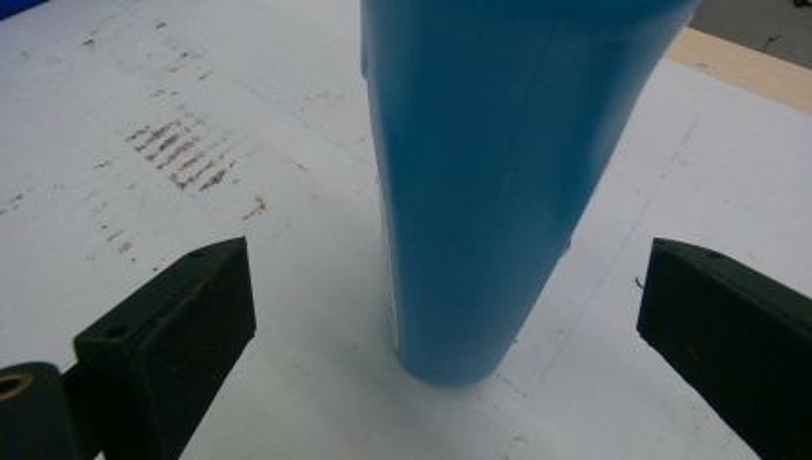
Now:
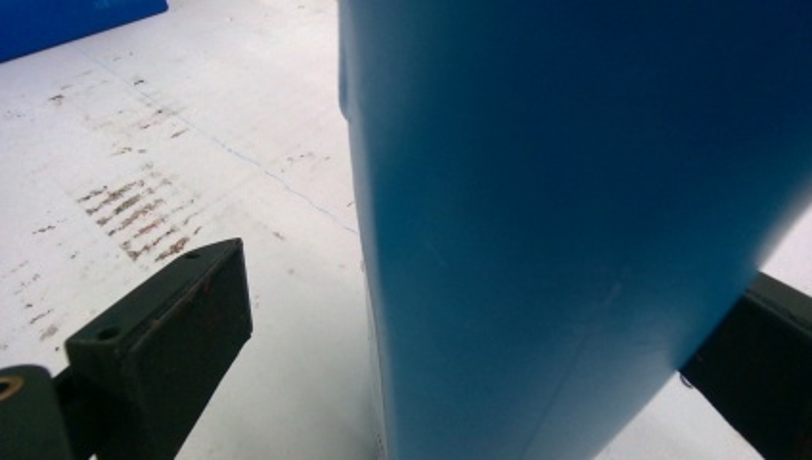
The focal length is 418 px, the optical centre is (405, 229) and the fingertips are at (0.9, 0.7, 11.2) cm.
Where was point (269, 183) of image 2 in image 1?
[290, 121]
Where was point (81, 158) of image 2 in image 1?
[121, 100]
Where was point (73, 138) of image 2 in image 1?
[111, 83]
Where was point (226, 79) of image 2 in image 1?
[242, 21]
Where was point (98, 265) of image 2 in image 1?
[153, 194]
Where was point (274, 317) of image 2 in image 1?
[302, 235]
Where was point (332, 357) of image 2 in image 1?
[351, 265]
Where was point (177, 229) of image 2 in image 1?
[214, 162]
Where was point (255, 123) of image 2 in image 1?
[273, 65]
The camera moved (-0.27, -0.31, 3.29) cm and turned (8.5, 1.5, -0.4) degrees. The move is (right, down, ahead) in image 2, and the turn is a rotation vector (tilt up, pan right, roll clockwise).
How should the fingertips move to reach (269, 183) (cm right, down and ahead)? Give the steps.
Match in image 1: (290, 121)
Lens distortion: small
Without the rotation = (290, 121) rotated by (-8.5, -1.5, 0.4) degrees = (282, 184)
Shift in x = 282 - 269 = 13 px
Pixels from centre = 282 - 405 = -123 px
Depth = (focal length · move right - pixels from centre · move ahead) / shift = (418 · (-0.27) - (-123) · 3.29) / 13 = (-112.86 - (-404.67)) / 13 = 291.81 / 13 = 22.4 cm
Right of the camera = (x - centre x) · depth / focal length = (269 - 405) · 22.4 / 418 = -7.3 cm
Down from the camera = (y - centre y) · depth / focal length = (183 - 229) · 22.4 / 418 = -2.5 cm
Offset = (right, down, depth) - fingertips = (-7.3, -2.5, 22.4) - (0.9, 0.7, 11.2) = (-8.2, -3.2, 11.2) cm
Would the fingertips close on that exact spot? no
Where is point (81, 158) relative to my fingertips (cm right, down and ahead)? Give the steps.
Match in image 1: (121, 100)
Lens distortion: small
Without the rotation = (121, 100) rotated by (-8.5, -1.5, 0.4) degrees = (116, 162)
Shift in x = 116 - 81 = 35 px
Pixels from centre = 116 - 405 = -289 px
Depth = (focal length · move right - pixels from centre · move ahead) / shift = (418 · (-0.27) - (-289) · 3.29) / 35 = (-112.86 - (-950.81)) / 35 = 837.95 / 35 = 23.9 cm
Right of the camera ≈ -18.8 cm
Down from the camera ≈ -4.1 cm
Offset = (right, down, depth) - fingertips = (-18.8, -4.1, 23.9) - (0.9, 0.7, 11.2) = (-19.7, -4.8, 12.7) cm
Would the fingertips close on that exact spot? no
